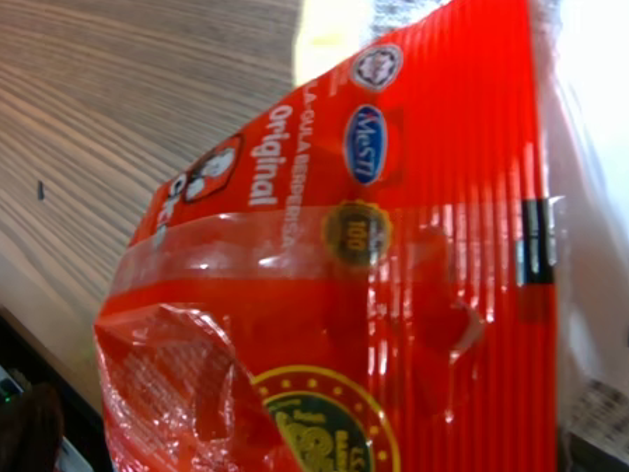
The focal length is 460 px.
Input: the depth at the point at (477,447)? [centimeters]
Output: around 7.2 cm
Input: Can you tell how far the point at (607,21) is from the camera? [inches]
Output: around 3.6 in
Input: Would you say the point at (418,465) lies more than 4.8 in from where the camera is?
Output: no
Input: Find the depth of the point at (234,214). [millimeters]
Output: around 86 mm
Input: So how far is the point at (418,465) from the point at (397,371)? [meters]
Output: around 0.015 m
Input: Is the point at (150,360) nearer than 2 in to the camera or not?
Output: no
